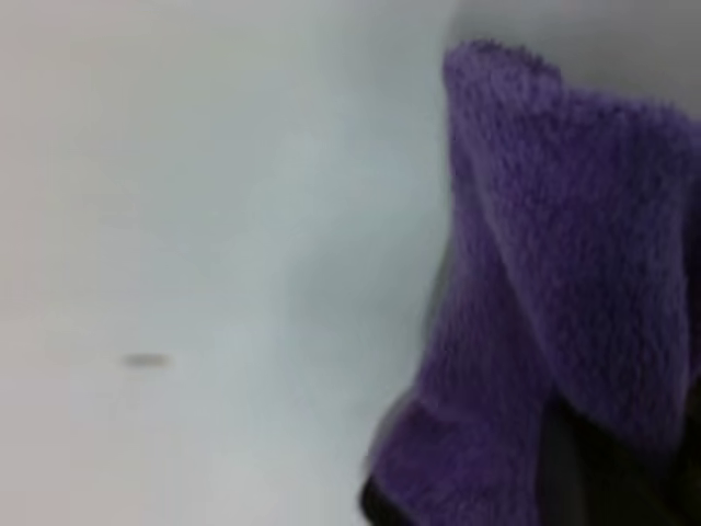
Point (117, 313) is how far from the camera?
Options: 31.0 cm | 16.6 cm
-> 16.6 cm
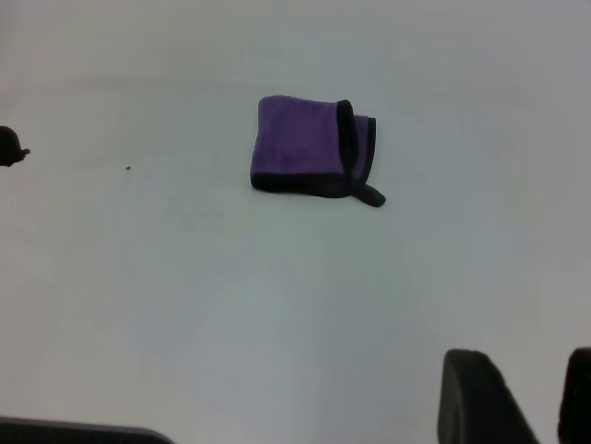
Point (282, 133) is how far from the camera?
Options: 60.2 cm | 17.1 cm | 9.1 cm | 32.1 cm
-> 60.2 cm
